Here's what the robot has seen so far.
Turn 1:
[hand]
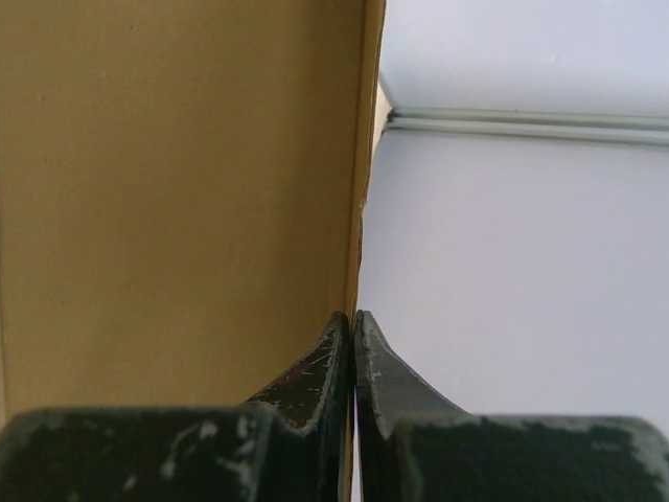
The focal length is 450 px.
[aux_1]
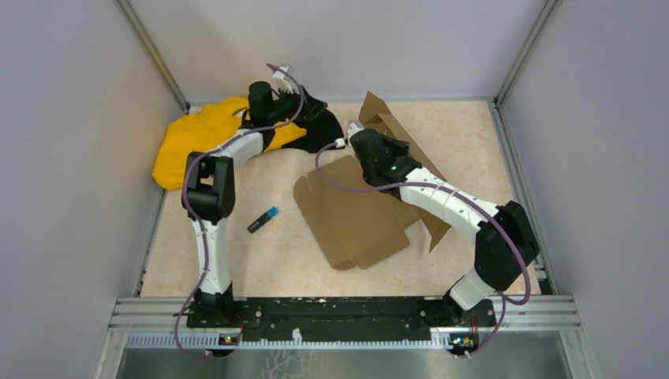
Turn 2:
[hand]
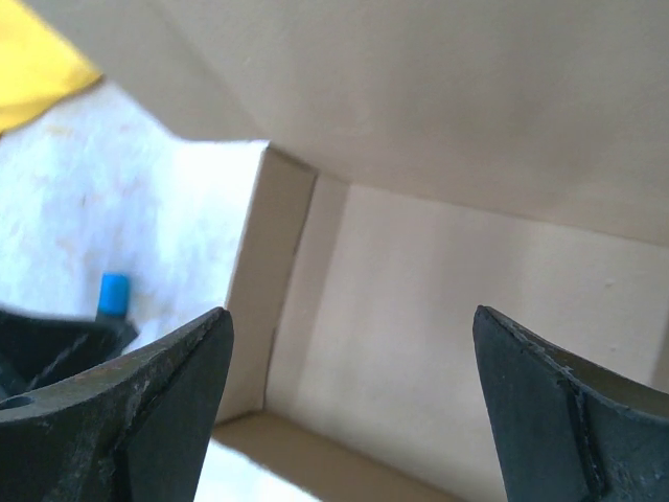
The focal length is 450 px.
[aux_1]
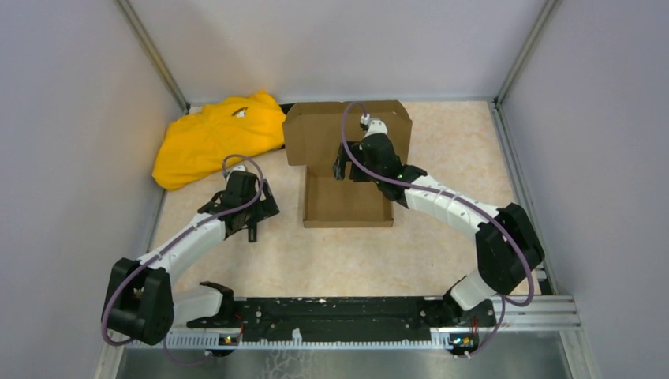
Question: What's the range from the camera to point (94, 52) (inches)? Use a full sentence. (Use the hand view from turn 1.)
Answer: Point (94, 52) is at a depth of 7.2 inches.

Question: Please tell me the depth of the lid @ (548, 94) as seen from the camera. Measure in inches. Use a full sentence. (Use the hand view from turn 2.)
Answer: From where the picture was taken, the lid @ (548, 94) is about 5.8 inches away.

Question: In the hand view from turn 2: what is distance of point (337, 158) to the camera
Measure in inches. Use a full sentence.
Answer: Point (337, 158) has a depth from the camera of 10.8 inches.

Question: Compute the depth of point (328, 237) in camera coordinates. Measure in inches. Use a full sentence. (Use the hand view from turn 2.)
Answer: The depth at point (328, 237) is 12.8 inches.

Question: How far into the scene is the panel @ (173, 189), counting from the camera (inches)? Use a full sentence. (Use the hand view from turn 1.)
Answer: The camera's distance to the panel @ (173, 189) comes out to 7.5 inches.

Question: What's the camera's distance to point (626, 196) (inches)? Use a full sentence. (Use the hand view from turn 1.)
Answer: From the lens, point (626, 196) is about 21.1 inches away.

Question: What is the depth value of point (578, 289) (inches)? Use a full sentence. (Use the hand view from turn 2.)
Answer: Measured from the camera, point (578, 289) is 9.8 inches away.

